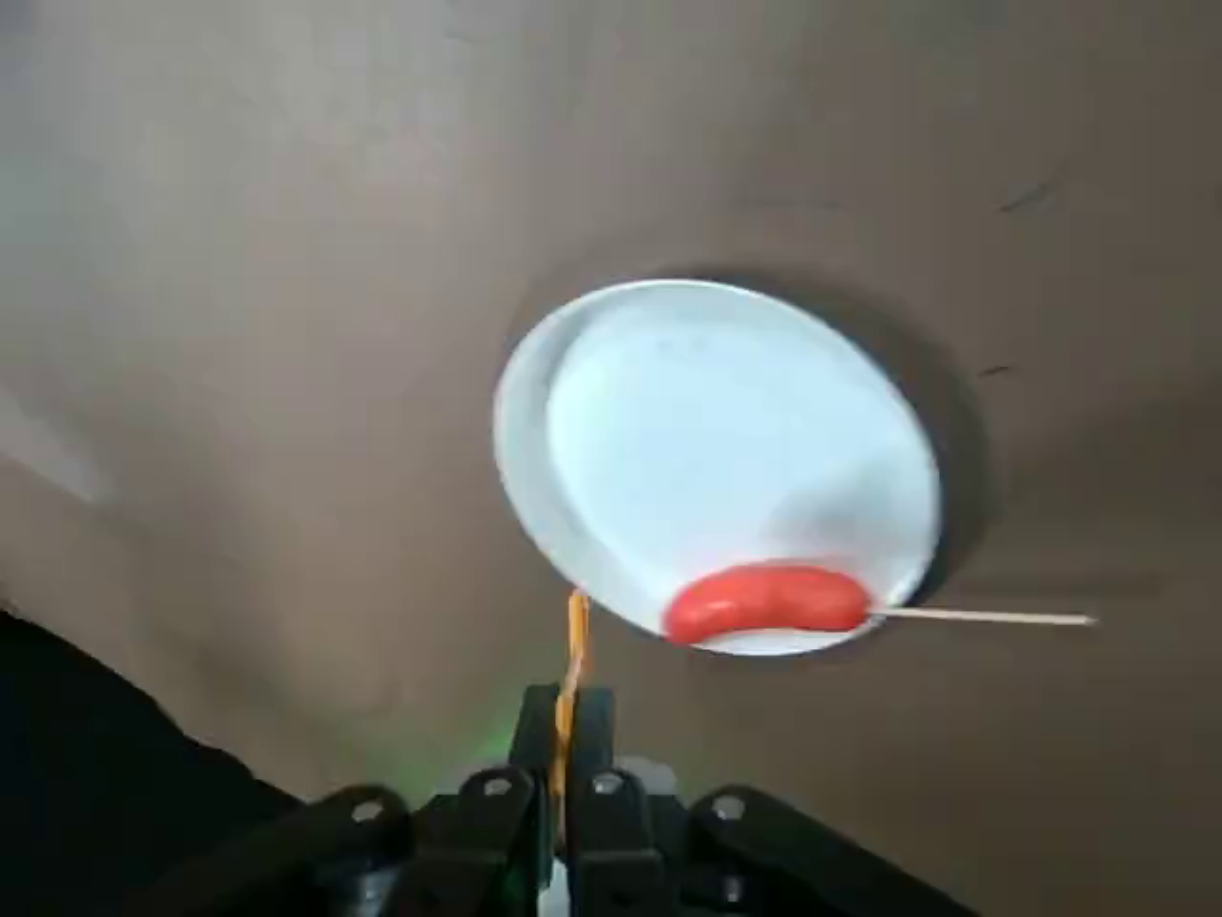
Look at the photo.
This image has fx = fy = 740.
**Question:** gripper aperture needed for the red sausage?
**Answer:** about 26 millimeters

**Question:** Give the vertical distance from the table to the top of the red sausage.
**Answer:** about 28 millimeters

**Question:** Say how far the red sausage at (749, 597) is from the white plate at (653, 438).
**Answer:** about 79 millimeters

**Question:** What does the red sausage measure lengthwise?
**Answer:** about 88 millimeters

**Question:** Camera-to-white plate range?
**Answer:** about 313 millimeters

